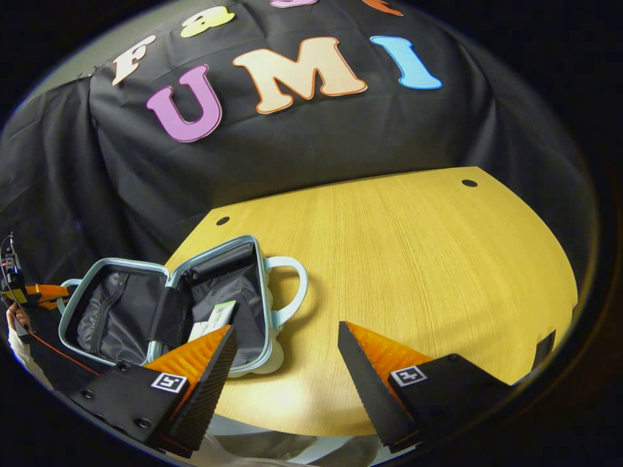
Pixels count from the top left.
Query: Would you say the surface at x=284, y=311 lies more than 600 mm from where the camera is?
A. No
B. Yes
Result: A
Query: Seen from the camera, which is farther off, the surface at x=196, y=379 or the surface at x=399, y=102?
A. the surface at x=399, y=102
B. the surface at x=196, y=379
Result: A
Query: If you measured straight from the surface at x=409, y=289 to the surface at x=176, y=215 with a ruler, what would you get?
A. 938 mm
B. 487 mm
C. 253 mm
D. 1804 mm
Result: A
Query: More than 300 mm between the camera and the surface at x=356, y=172?
A. No
B. Yes
Result: B
Query: Find the distance between the surface at x=193, y=301 and the camera.
A. 1252 mm
B. 379 mm
C. 689 mm
Result: B
Query: What's the length of the vector from the surface at x=284, y=311 to the surface at x=196, y=379?
A. 103 mm
B. 206 mm
Result: B
Query: From this vantage point, how far off is the surface at x=176, y=215?
A. 795 mm
B. 1534 mm
Result: A
